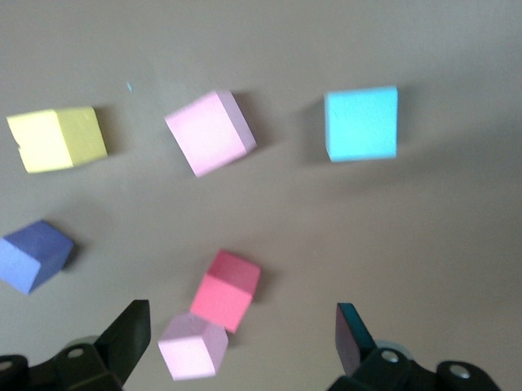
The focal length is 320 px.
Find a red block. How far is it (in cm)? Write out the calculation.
Location: (226, 290)
Opposite edges: (211, 321), (243, 258)
Size in the image = √((243 - 211)² + (321 - 258)²) = 71 px
Real size ≈ 8.4 cm
Depth = focal length · real size / size in the image = 320 · 8.4 / 71 = 37.9 cm
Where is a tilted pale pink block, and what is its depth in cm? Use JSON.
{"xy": [192, 346], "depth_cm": 39.5}
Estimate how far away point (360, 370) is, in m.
0.097
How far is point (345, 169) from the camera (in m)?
0.359
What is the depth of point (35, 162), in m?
0.341
